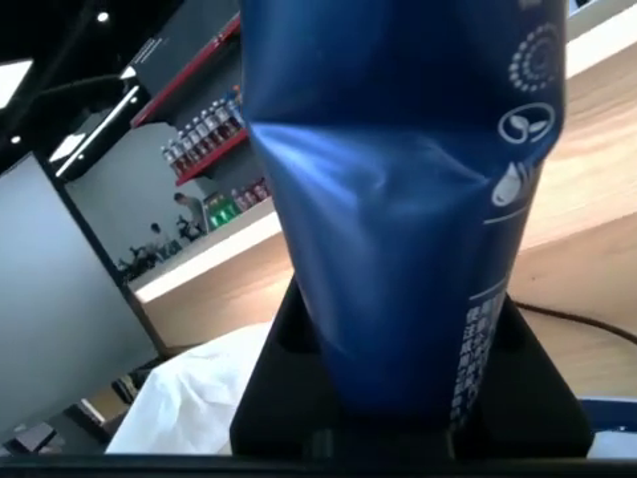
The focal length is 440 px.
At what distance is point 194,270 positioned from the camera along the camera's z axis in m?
0.550

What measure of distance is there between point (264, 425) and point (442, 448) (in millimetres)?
27

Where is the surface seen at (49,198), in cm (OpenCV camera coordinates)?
(-30.5, -4.6, 52.4)

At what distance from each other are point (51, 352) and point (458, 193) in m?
0.679

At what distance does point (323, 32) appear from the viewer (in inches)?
1.75

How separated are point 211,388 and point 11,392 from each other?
45.7 centimetres

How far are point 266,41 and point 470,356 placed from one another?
0.161 ft

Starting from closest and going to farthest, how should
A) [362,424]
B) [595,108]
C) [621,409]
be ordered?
1. [362,424]
2. [621,409]
3. [595,108]

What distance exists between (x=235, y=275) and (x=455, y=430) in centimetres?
54.4

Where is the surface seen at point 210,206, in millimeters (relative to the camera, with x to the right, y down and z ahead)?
(-578, -176, 2429)

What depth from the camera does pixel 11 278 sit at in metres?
0.591

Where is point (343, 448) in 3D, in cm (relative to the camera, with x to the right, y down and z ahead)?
(0.4, 3.1, 6.3)

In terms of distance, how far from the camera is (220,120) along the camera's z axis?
6.857 feet

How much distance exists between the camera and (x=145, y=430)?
336mm

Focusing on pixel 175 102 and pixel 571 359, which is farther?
pixel 175 102

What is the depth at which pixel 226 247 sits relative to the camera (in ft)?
1.661

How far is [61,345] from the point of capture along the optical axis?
590 mm

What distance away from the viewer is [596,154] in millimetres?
340

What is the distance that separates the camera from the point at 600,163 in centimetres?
34.3

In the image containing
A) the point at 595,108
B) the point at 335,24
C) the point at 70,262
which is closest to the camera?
the point at 335,24

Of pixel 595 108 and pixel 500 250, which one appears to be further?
pixel 595 108

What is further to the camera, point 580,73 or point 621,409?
point 580,73

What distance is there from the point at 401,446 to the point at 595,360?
0.253 meters
